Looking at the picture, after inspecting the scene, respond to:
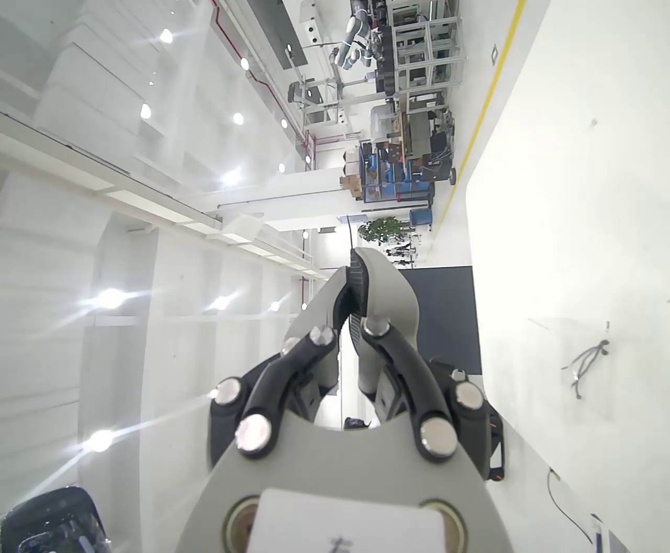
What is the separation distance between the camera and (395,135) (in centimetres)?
410.1

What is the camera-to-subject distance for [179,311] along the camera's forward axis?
10.594ft

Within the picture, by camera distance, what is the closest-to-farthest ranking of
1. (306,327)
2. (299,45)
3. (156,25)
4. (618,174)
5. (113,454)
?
(306,327) → (618,174) → (113,454) → (156,25) → (299,45)

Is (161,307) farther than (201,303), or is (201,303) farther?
(201,303)

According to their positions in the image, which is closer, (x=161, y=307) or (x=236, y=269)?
(x=161, y=307)

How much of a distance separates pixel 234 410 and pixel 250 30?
5.827 meters

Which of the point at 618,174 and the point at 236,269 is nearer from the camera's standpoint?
the point at 618,174

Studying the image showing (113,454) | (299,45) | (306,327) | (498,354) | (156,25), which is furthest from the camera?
(299,45)

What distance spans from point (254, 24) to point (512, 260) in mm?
5650

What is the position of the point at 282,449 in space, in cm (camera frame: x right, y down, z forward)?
(-1.5, 4.3, 5.5)

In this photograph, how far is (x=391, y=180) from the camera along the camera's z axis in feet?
14.115

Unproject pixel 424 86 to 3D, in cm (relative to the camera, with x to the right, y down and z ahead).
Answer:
(96.7, -227.6, 319.3)

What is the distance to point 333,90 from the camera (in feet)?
16.094

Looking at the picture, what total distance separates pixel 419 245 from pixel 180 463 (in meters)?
5.387

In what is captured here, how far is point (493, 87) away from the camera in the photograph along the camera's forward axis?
2.099 m

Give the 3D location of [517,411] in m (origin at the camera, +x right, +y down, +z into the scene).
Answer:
(0.313, 0.279, 0.457)

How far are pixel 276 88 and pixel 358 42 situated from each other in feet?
7.171

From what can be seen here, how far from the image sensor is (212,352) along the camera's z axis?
3.639 m

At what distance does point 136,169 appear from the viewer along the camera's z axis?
2.723 metres

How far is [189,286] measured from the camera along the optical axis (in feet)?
11.195

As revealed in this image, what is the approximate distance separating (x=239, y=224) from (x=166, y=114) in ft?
5.651

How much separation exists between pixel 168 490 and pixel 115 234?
325.3 cm

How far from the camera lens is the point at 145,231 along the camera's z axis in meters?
2.893
